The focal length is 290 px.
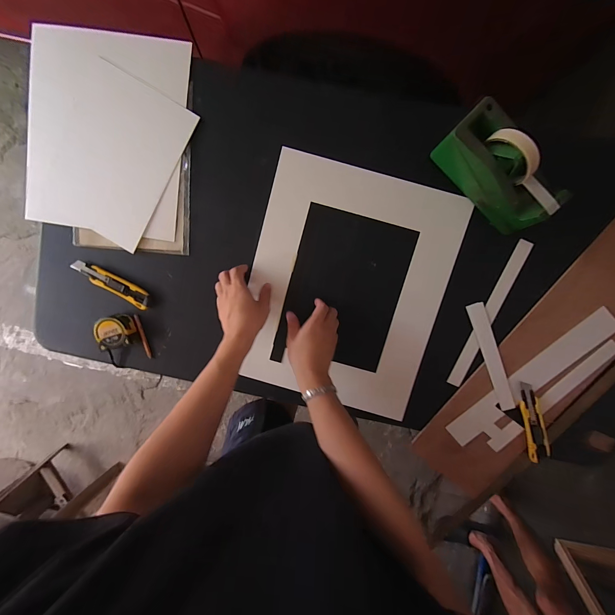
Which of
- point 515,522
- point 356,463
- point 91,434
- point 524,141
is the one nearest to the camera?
point 356,463

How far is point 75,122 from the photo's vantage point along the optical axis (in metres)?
0.559

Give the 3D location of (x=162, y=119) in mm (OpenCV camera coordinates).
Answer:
(-273, -354, 552)

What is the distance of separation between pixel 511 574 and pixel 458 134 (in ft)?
5.439

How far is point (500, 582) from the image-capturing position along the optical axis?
3.893 feet

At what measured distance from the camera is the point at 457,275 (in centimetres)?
55.1

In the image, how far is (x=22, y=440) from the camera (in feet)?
4.825

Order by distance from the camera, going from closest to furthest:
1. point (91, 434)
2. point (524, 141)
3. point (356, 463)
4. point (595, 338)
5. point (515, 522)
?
point (356, 463) < point (524, 141) < point (595, 338) < point (515, 522) < point (91, 434)

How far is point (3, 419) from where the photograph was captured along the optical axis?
1.458m

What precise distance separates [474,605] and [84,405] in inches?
85.51

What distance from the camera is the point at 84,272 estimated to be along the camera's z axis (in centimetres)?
57.5

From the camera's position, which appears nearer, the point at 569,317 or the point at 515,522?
the point at 569,317

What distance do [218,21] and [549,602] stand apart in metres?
1.911

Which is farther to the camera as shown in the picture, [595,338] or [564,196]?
[595,338]

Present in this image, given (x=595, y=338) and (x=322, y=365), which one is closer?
(x=322, y=365)

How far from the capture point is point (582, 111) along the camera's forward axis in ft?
3.467

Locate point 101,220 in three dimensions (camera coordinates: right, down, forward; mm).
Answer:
(-402, -169, 572)

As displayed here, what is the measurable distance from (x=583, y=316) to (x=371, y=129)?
54.6cm

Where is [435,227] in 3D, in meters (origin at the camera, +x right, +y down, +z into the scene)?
(0.245, -0.154, 0.561)

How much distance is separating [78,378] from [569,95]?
2335mm

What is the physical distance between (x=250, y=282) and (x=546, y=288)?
0.564 m

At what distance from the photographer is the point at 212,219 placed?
0.599 meters

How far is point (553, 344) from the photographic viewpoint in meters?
0.566
